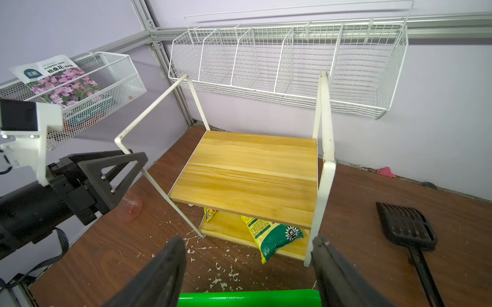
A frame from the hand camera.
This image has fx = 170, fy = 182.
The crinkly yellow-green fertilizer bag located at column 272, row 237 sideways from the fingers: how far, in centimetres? That's 5.8 cm to the right.
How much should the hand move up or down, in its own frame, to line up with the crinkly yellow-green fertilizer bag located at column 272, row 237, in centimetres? It's 27.4 cm down.
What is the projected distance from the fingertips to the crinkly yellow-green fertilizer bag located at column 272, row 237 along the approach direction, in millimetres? Approx. 222 mm.
